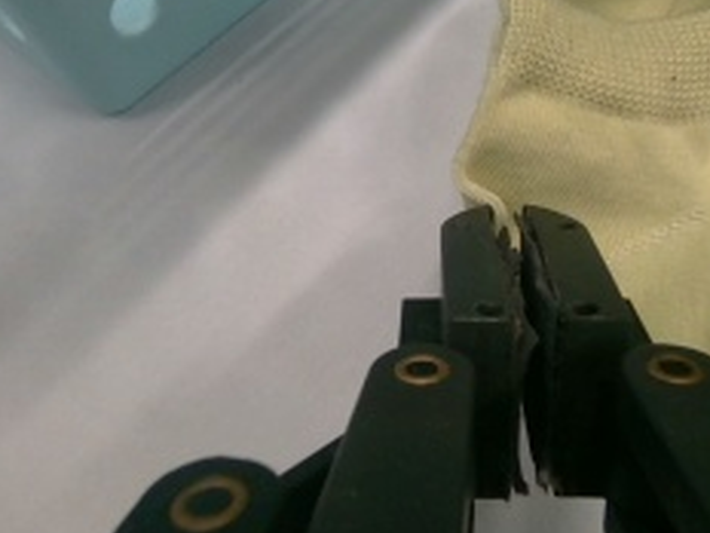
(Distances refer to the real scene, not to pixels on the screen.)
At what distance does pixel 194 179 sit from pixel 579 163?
68mm

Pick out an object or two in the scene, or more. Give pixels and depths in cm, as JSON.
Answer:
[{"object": "sock", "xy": [708, 182], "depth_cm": 10.2}]

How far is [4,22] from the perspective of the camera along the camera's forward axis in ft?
0.374

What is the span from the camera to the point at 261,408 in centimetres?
10.9

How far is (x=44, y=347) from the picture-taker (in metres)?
0.114

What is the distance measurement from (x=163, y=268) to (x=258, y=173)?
2.4 cm

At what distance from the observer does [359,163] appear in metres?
0.125

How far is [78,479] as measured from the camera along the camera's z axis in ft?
0.348

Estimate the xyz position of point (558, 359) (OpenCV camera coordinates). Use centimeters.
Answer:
(2.1, 1.0, 6.8)

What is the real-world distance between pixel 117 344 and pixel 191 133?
0.041m

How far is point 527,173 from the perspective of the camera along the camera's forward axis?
0.327ft

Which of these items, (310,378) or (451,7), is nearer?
(310,378)

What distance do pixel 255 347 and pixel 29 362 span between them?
1.38 inches

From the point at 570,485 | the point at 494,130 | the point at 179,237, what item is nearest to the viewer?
the point at 570,485

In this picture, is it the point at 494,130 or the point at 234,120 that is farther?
the point at 234,120

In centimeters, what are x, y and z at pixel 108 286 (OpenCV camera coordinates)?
(-4.1, 0.3, 11.7)

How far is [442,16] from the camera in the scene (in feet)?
0.451

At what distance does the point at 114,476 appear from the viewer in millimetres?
106
